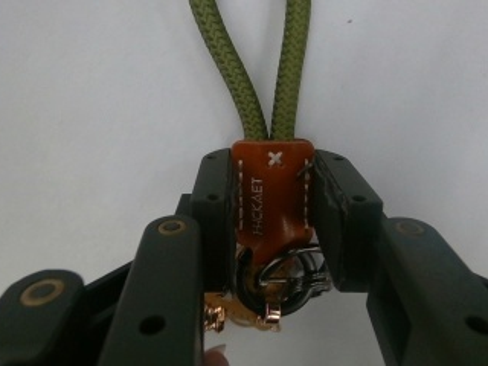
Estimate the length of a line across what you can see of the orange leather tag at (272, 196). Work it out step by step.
Real size: about 3.2 cm
Endpoints: (272, 141), (272, 258)
Size in pixels = 258 - 141 = 117 px
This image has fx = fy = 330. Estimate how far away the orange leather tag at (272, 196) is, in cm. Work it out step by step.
Distance from the camera = focal length * real size / size in pixels = 330 * 3.2 / 117 = 9.0 cm
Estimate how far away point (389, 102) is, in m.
0.11
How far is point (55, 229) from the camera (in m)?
0.12
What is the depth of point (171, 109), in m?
0.11
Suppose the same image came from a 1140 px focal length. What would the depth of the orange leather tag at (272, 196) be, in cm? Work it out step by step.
Distance from the camera = focal length * real size / size in pixels = 1140 * 3.2 / 117 = 31.2 cm
